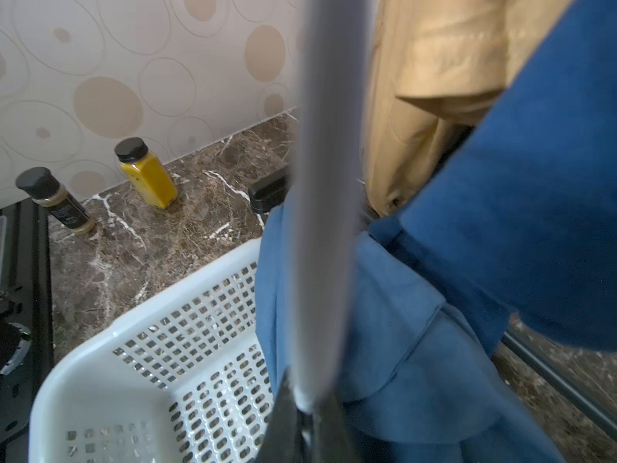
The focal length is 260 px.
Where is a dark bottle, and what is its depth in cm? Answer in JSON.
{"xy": [54, 200], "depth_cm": 37.9}
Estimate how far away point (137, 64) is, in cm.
46.9
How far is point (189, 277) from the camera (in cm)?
24.6
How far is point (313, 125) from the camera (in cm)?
7.1
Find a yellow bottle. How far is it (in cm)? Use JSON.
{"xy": [147, 176], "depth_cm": 40.5}
